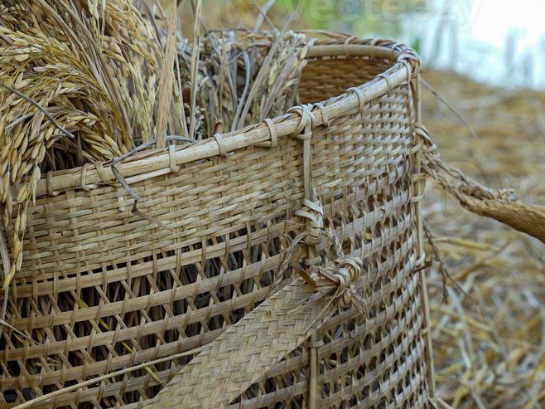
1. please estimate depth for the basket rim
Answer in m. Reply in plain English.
The depth is 1.22 m.
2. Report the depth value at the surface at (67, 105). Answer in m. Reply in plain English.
It's roughly 1.21 m from the lens.
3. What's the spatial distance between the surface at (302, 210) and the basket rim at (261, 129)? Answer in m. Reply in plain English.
Somewhere around 0.07 m.
